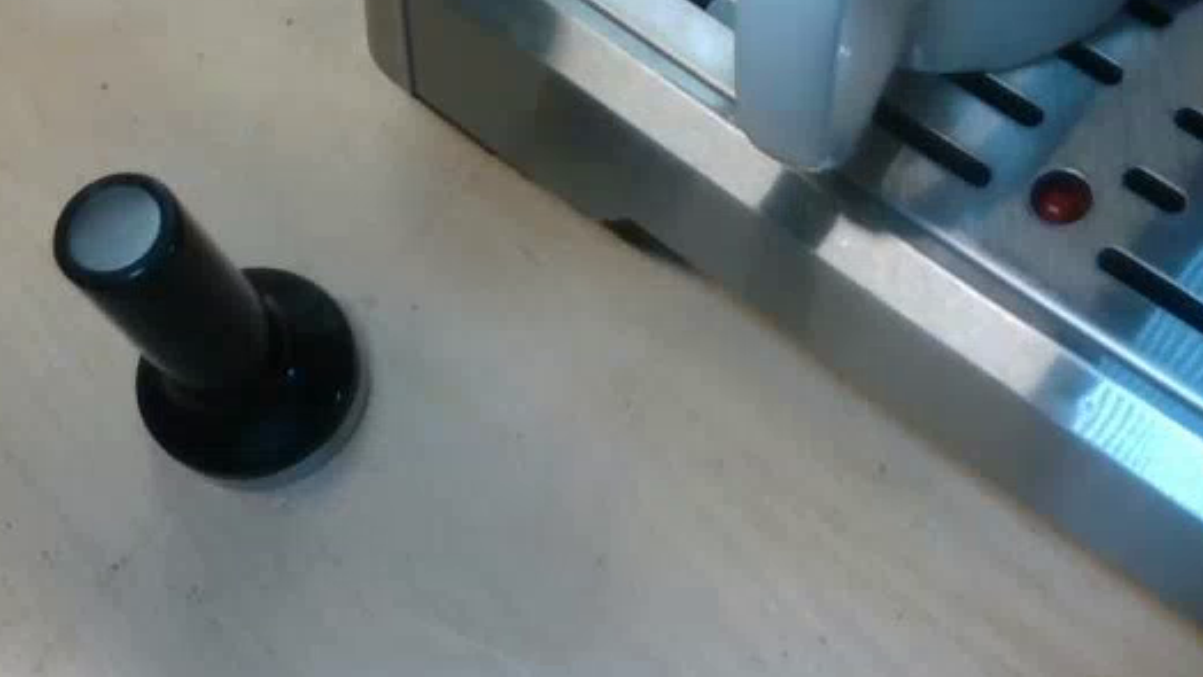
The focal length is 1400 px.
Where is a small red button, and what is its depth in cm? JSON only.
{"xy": [1059, 196], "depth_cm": 25.7}
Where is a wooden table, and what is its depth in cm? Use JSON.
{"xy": [600, 652], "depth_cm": 29.6}
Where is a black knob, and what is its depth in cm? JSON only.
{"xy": [198, 331], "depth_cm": 27.9}
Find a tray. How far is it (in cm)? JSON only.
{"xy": [1105, 400], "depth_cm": 24.7}
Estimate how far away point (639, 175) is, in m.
0.29
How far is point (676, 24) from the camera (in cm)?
27.7
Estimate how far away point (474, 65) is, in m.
0.30
